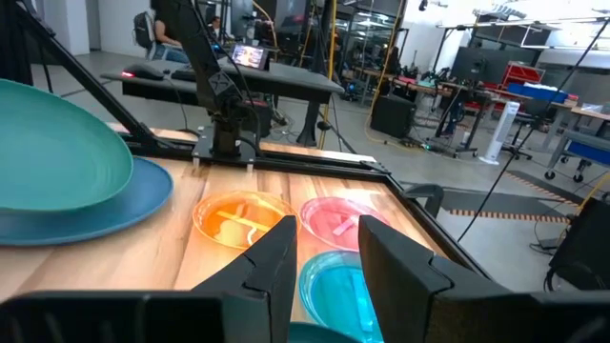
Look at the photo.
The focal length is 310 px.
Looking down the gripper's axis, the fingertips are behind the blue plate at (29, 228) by 21.3 cm.
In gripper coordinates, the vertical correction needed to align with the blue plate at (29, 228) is 12.9 cm down.
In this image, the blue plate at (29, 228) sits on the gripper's left.
